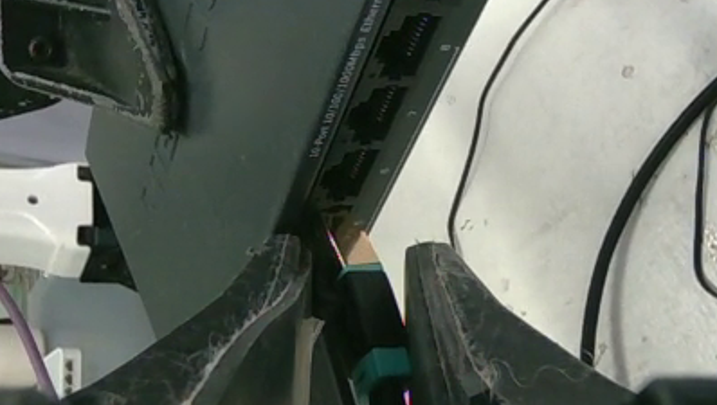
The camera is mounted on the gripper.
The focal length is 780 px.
Operator: Is it the case that pixel 146,22 is closer to the camera than pixel 90,330?
Robot: Yep
Operator: Report the point-to-point distance between pixel 45,209 and pixel 90,330. (Unit: millimetres) Answer in a sentence.
Robot: My estimate is 394 mm.
Operator: Which has the lower depth value, pixel 17,364 or pixel 45,209? Tell me briefly.
Robot: Pixel 45,209, by the look of it.
Operator: What's the depth of pixel 172,215 in this frame in millimetres? Tell me briefly.
Robot: Depth: 189 mm.
Operator: What's the camera's distance to pixel 163,99 in millimetres? Answer in a sentence.
Robot: The camera is 176 mm from pixel 163,99.
Operator: is the camera less than 300 mm away from pixel 597,247
Robot: Nope
Operator: If I drew a straight line from pixel 597,247 to pixel 146,22, how long would it be in millimetres? Answer in a sentence.
Robot: They're about 279 mm apart.
